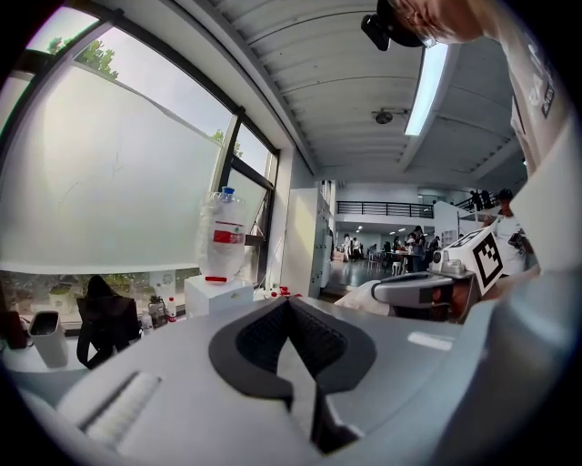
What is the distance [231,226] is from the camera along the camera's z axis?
0.643m

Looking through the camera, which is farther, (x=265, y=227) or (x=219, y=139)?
(x=265, y=227)

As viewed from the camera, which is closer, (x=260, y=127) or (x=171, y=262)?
(x=171, y=262)

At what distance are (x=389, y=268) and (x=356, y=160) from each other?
357.3cm

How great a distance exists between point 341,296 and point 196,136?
3.025 metres

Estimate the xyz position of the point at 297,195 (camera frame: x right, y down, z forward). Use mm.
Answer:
(121, -507, 1859)

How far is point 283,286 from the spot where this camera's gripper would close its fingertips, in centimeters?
182.6

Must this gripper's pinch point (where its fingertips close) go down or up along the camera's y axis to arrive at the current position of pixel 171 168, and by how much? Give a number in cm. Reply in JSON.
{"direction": "up", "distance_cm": 53.9}

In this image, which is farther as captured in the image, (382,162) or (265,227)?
(382,162)

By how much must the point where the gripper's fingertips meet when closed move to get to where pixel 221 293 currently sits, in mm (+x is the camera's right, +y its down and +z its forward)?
(-321, 233, 456)

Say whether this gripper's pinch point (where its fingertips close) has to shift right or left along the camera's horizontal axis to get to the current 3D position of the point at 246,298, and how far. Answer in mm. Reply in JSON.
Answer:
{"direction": "left", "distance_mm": 246}

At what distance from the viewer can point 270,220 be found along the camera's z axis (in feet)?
6.617

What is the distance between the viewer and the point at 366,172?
8.477ft

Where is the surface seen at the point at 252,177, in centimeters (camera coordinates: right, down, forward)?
(-46.3, -67.9, 163.1)

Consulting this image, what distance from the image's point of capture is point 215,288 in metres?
0.602

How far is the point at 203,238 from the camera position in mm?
606

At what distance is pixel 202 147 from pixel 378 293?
1.512 metres

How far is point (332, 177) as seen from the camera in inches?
114.96

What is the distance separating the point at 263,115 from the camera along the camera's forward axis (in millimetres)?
1377

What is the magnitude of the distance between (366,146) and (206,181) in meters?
2.589

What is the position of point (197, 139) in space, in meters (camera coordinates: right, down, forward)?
(-0.816, -0.824, 0.955)

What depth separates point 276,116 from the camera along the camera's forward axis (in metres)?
1.461

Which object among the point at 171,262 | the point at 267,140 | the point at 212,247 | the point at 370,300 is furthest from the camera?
the point at 267,140

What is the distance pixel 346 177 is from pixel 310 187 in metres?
0.842

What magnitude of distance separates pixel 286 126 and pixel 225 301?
2.152 m

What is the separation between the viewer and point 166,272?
35.54 inches

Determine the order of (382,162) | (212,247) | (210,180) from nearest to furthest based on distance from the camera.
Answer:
1. (212,247)
2. (210,180)
3. (382,162)
